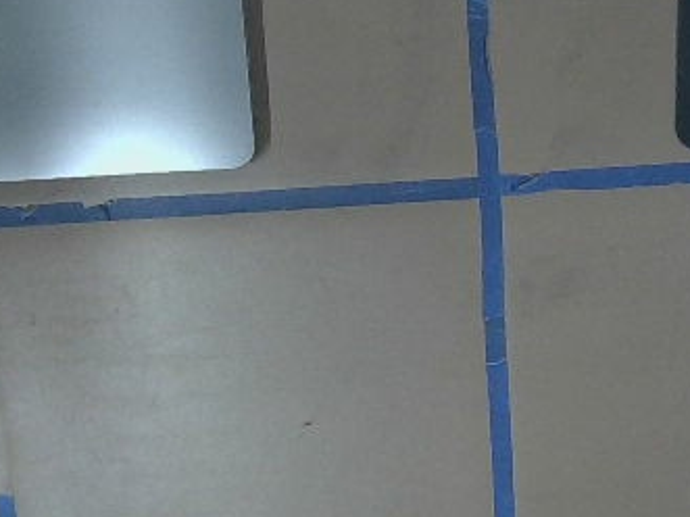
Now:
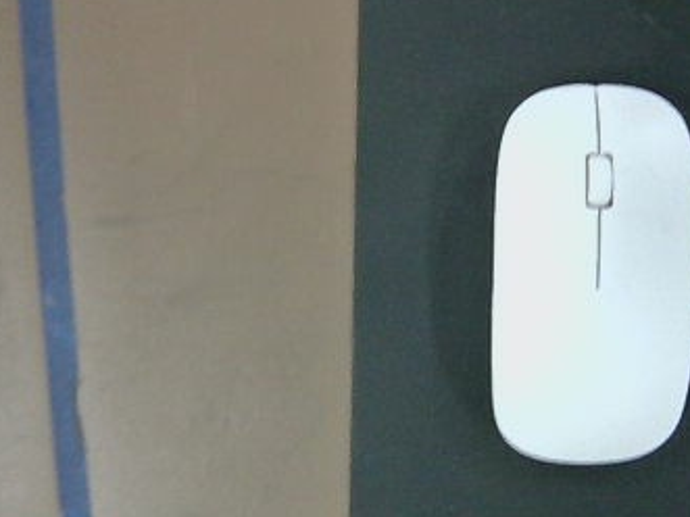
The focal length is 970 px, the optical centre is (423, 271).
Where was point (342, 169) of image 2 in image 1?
out of view
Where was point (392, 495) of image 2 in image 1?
out of view
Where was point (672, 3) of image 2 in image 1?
out of view
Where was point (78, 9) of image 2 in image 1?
out of view
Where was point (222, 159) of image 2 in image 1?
out of view
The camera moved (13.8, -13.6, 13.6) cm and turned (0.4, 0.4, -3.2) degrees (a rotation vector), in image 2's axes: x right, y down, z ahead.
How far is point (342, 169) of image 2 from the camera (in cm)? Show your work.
In image 1: out of view, so can't triangulate
Estimated depth ≈ 28.7 cm
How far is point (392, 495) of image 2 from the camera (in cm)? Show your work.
In image 1: out of view, so can't triangulate
Estimated depth ≈ 30.4 cm
